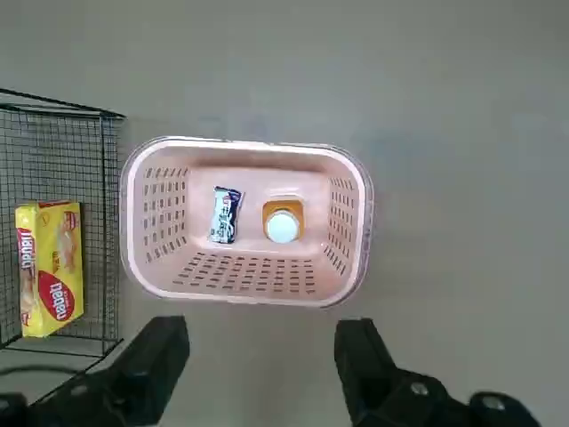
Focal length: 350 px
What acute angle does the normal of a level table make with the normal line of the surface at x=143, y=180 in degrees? 86
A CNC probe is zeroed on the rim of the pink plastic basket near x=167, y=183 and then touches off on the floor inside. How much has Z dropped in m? 0.170
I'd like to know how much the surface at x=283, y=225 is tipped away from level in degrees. 9
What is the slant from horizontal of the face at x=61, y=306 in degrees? 79
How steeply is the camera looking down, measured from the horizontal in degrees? 83
